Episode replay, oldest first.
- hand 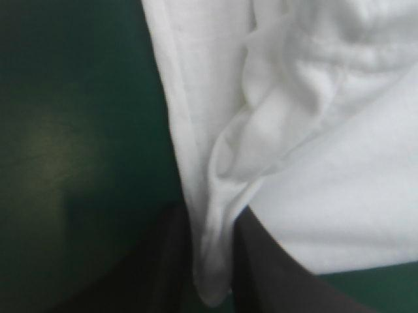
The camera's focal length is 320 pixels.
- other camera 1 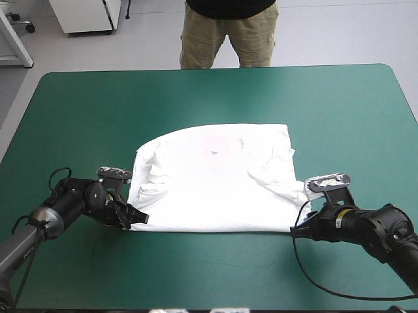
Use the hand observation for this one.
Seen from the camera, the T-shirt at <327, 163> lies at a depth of 4.4 in.
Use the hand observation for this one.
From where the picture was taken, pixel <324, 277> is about 4.7 in away.
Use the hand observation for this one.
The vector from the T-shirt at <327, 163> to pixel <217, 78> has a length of 1.9 in.
